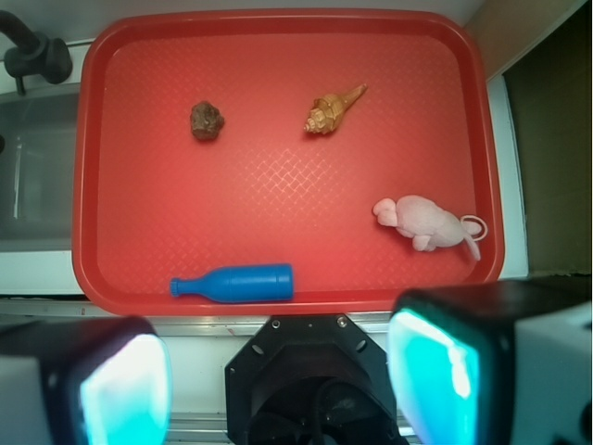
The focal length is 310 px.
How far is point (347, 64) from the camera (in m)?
0.31
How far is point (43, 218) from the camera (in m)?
0.31
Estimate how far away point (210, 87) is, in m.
0.31
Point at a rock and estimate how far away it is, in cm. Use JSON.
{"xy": [208, 120], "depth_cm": 28.6}
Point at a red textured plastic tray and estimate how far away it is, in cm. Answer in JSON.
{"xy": [279, 212], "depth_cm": 29.5}
